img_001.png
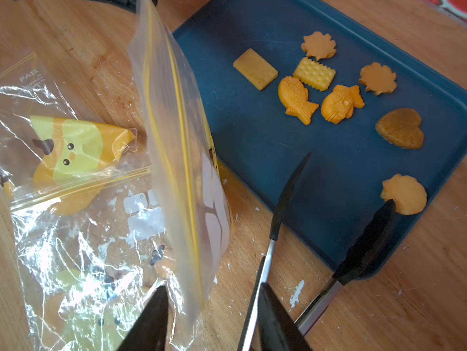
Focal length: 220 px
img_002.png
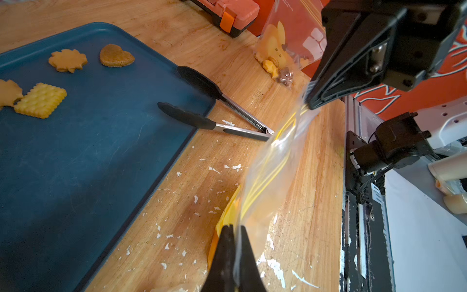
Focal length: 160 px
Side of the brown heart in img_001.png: right.
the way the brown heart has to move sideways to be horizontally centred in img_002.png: right.
